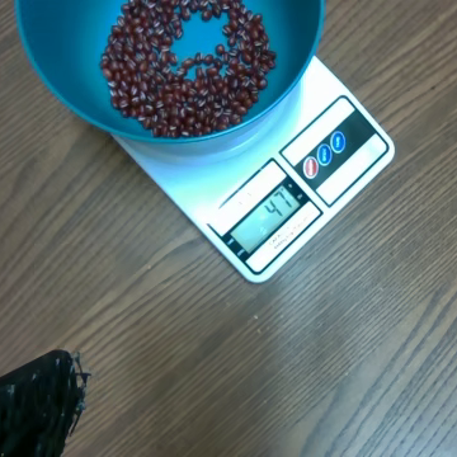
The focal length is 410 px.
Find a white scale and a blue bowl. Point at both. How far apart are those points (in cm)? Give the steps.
White scale: at (259, 183), depth ≈ 29.9 cm
Blue bowl: at (65, 26), depth ≈ 25.1 cm
Offset in the image plane ≈ 14.9 cm
Depth offset = 29.9 - 25.1 = 4.8 cm
Total distance = √(offset in the image plane² + depth offset²) = √(14.9² + 4.8²) = 15.7 cm
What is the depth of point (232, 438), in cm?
29.8
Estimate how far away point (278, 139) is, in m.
0.30
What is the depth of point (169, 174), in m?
0.29
